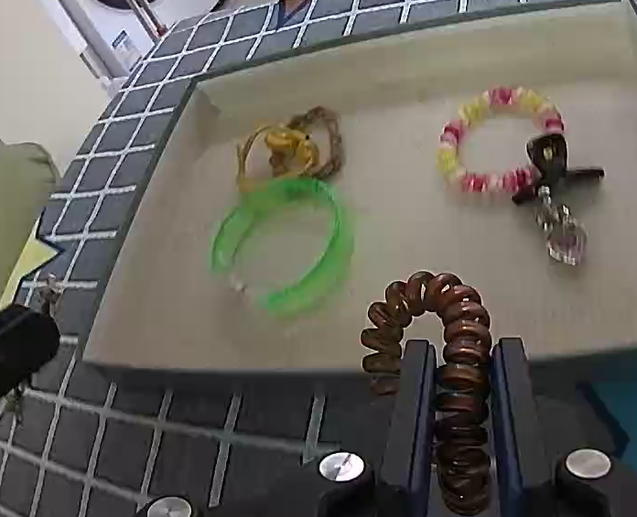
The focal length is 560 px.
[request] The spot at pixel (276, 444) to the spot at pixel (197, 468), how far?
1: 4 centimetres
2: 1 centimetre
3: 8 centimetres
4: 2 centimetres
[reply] 1
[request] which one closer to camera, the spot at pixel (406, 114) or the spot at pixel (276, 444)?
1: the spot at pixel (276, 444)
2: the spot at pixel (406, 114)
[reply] 1
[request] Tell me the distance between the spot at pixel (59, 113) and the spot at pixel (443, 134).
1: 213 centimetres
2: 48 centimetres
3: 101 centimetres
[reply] 3
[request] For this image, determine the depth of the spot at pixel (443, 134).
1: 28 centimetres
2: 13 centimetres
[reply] 1
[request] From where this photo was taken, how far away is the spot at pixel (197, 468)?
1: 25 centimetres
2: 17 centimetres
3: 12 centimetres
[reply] 1
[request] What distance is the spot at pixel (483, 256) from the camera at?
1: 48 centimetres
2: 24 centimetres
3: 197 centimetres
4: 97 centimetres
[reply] 2
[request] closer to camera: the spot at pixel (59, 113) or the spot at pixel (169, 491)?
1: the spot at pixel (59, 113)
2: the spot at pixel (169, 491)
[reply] 2
